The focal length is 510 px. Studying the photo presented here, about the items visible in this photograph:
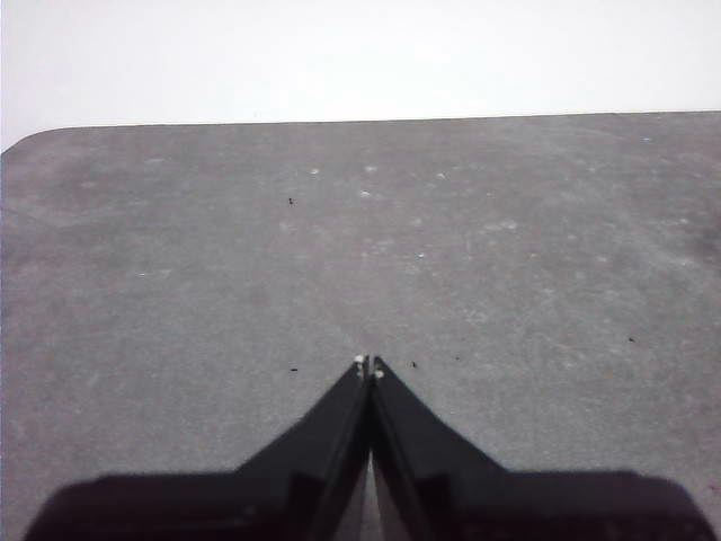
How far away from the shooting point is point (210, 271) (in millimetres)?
401

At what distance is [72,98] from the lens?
0.69 metres

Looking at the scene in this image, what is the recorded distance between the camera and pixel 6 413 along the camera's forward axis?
0.28m

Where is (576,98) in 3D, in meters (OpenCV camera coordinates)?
(0.318, -0.265, 0.788)

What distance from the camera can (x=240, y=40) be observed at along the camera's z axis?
680 mm

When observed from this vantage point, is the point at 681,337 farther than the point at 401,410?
Yes

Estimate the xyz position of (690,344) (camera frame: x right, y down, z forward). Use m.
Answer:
(0.209, 0.048, 0.334)

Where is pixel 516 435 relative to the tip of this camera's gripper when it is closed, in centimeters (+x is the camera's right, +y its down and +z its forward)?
(7.8, 5.9, 13.6)

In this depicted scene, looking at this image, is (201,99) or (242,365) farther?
(201,99)

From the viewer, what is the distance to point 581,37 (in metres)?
0.74

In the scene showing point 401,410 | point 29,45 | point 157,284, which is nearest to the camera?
point 401,410

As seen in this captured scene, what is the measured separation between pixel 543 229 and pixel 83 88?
2.023 feet

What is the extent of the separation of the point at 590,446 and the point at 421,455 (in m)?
0.22

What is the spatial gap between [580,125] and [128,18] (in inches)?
24.78

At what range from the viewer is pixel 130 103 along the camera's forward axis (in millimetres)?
704

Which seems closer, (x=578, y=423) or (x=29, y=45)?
(x=578, y=423)

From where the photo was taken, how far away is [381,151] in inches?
25.51

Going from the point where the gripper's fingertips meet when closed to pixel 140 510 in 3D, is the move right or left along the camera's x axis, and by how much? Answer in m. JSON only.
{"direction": "left", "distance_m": 0.023}

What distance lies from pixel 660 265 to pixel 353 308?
0.26m

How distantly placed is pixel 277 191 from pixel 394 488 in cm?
47.4

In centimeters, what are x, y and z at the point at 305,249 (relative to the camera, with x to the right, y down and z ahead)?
(-5.3, -1.8, 43.2)

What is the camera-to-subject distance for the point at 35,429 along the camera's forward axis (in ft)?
0.88

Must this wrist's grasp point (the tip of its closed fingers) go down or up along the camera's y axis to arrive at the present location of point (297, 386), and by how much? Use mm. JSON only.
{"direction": "down", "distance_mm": 40}

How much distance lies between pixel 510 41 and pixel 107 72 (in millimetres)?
552

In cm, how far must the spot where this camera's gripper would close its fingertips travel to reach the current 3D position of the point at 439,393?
17.1

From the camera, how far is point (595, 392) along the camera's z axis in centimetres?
29.6

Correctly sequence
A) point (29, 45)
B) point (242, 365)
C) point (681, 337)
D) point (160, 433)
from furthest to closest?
point (29, 45) > point (681, 337) > point (242, 365) > point (160, 433)
